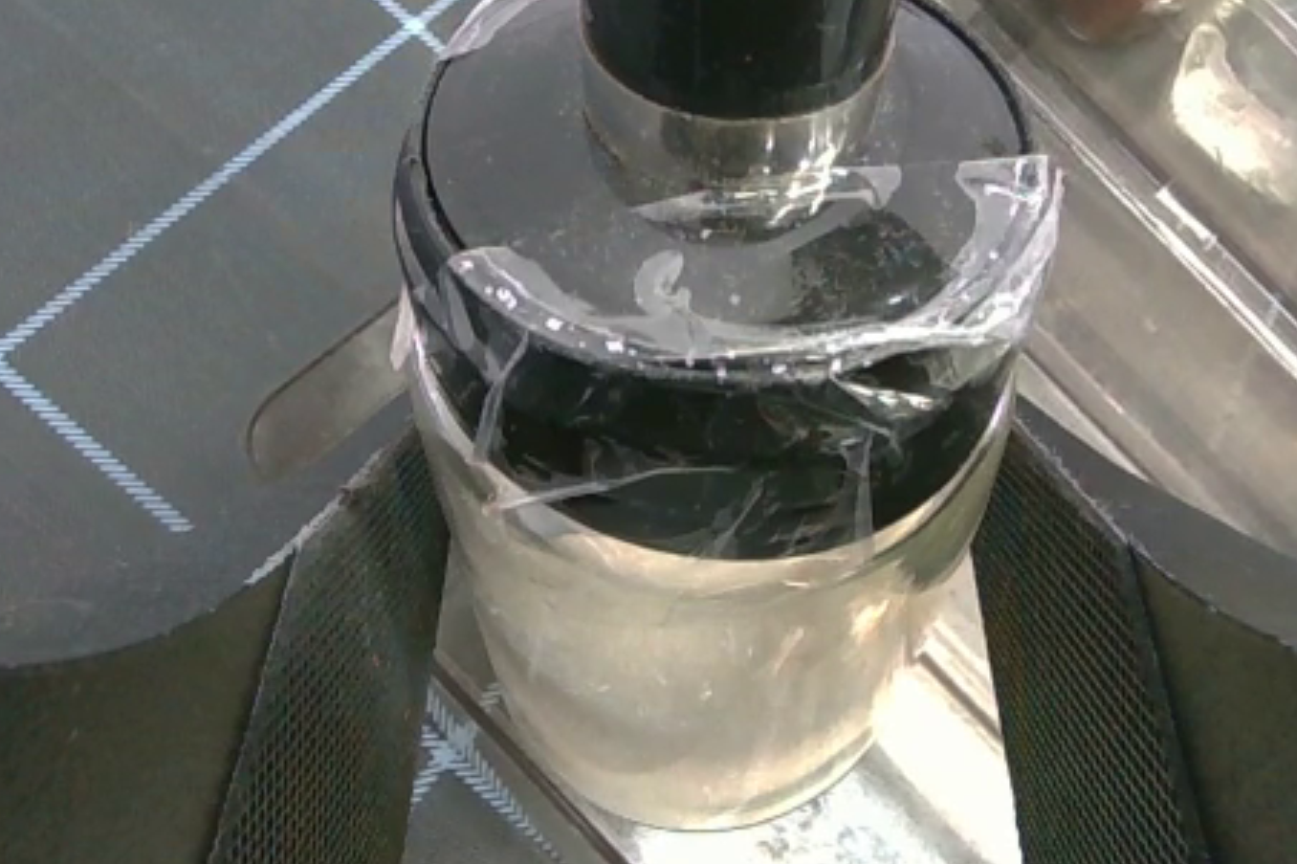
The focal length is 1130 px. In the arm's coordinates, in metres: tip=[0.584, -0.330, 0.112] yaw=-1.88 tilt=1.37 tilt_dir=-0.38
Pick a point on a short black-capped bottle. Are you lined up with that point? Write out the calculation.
Short black-capped bottle: at (724, 202)
Going straight down, the gripper lands at: (711, 411)
Offset right in the picture ≈ -0.018 m
Offset up in the picture ≈ -0.004 m
Picture right, in the arm's axes = (cos(yaw), sin(yaw)) = (cos(-1.88), sin(-1.88)) = (-0.304, -0.953)
Picture up, in the arm's axes = (-sin(yaw), cos(yaw)) = (0.953, -0.304)
Move = offset right * picture right + offset up * picture up = -0.018 * (-0.304, -0.953) + (-0.004) * (0.953, -0.304) = (0.002, 0.018) m
New position = tip + move = (0.584, -0.330) + (0.002, 0.018) = (0.586, -0.312) m
Length of the move = sqrt(0.002^2 + 0.018^2) = 0.018 m
Lined up (within 0.02 m)? 0.018 < 0.02, so yes
